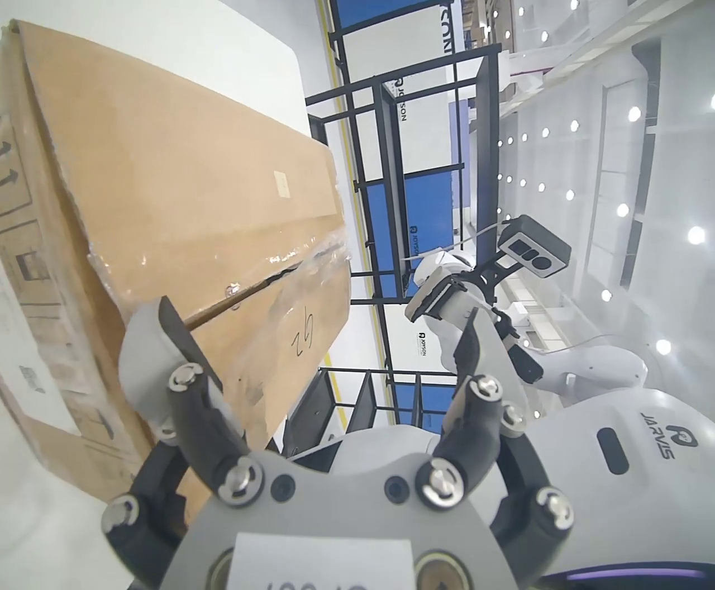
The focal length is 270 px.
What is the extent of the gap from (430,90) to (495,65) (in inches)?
18.98

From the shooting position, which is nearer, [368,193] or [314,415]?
[314,415]

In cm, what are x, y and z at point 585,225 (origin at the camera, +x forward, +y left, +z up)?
(393.7, -377.0, 115.6)

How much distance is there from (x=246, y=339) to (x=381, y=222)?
313.2cm

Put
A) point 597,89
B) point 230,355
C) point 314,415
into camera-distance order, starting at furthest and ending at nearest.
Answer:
point 597,89 → point 314,415 → point 230,355

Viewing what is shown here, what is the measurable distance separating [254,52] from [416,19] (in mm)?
2874

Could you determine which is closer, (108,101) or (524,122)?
(108,101)

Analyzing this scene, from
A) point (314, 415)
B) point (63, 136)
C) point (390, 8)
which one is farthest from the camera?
point (390, 8)

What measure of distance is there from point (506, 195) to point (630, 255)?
230.0 centimetres

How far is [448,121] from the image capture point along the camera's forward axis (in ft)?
8.19

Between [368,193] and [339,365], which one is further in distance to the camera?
[368,193]

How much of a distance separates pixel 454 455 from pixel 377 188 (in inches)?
124.86

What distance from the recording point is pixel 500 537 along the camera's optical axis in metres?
0.06

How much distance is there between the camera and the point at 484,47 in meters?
0.69

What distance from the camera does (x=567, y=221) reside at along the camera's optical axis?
425.2cm

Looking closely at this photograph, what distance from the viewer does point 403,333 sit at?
11.476 feet

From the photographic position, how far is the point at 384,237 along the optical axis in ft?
10.45

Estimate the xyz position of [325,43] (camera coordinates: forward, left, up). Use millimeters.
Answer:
(2352, 147, 2372)

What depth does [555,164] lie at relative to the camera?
14.269ft

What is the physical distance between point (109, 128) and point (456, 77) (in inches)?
126.50

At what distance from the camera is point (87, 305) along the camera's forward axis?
9.7 cm

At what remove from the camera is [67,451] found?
15.3 centimetres

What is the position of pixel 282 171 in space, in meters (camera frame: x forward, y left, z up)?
(0.215, 0.048, 0.104)
